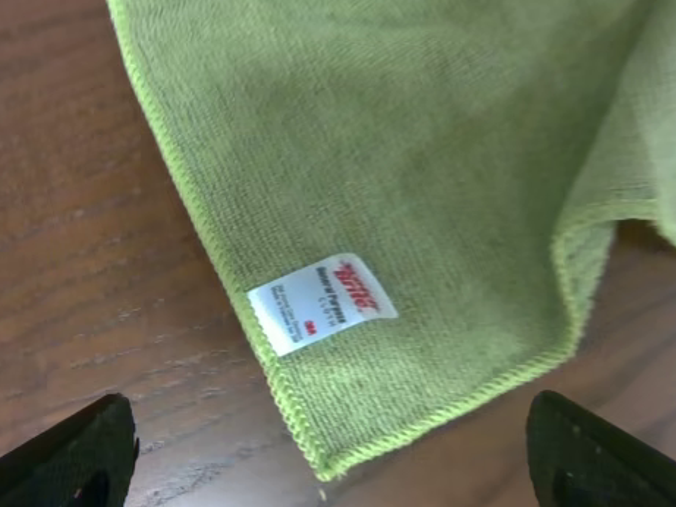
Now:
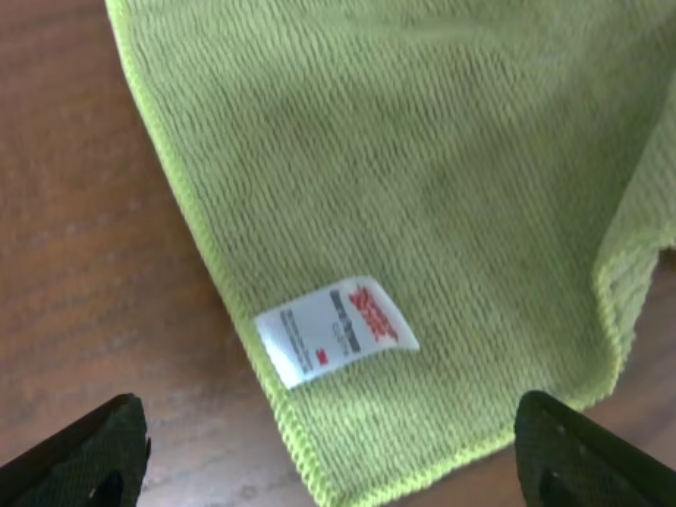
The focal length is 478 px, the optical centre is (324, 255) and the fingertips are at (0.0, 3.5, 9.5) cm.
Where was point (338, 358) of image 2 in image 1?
[325, 329]
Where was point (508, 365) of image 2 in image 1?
[479, 333]
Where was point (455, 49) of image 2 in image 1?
[428, 46]
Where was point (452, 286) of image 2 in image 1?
[428, 262]
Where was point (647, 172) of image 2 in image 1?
[599, 155]
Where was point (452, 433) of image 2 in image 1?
[429, 395]
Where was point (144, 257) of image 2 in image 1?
[147, 238]
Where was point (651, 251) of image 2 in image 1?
[603, 226]
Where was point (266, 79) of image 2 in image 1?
[256, 76]
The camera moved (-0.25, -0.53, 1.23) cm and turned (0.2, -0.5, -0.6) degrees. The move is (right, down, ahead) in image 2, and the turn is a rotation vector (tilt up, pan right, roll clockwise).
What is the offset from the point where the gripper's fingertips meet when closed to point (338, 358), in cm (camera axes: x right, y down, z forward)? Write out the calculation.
In image 1: (325, 329)
Lens distortion: small
Without the rotation = (325, 329) rotated by (-0.2, 0.5, 0.6) degrees = (328, 331)
Disparity in y = 331 - 358 = -27 px
Pixels from centre = 331 - 255 = 76 px
Depth = (focal length * move down - pixels from centre * move ahead) / disparity = (478 * (-0.53) - 76 * 1.23) / (-27) = (-253.34 - 93.48) / (-27) = -346.82 / (-27) = 12.8 cm
Right of the camera = (x - centre x) * depth / focal length = (338 - 324) * 12.8 / 478 = 0.4 cm
Down from the camera = (y - centre y) * depth / focal length = (358 - 255) * 12.8 / 478 = 2.8 cm
Offset = (right, down, depth) - fingertips = (0.4, 2.8, 12.8) - (0.0, 3.5, 9.5) = (0.4, -0.7, 3.3) cm
Between the fingers? no
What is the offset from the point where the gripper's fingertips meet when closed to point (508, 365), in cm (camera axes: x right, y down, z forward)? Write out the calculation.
In image 1: (479, 333)
Lens distortion: small
Without the rotation = (479, 333) rotated by (-0.2, 0.5, 0.6) degrees = (483, 337)
Disparity in y = 337 - 365 = -28 px
Pixels from centre = 337 - 255 = 82 px
Depth = (focal length * move down - pixels from centre * move ahead) / disparity = (478 * (-0.53) - 82 * 1.23) / (-28) = (-253.34 - 100.86) / (-28) = -354.2 / (-28) = 12.7 cm
Right of the camera = (x - centre x) * depth / focal length = (508 - 324) * 12.7 / 478 = 4.9 cm
Down from the camera = (y - centre y) * depth / focal length = (365 - 255) * 12.7 / 478 = 2.9 cm
Offset = (right, down, depth) - fingertips = (4.9, 2.9, 12.7) - (0.0, 3.5, 9.5) = (4.9, -0.6, 3.2) cm
Between the fingers? no
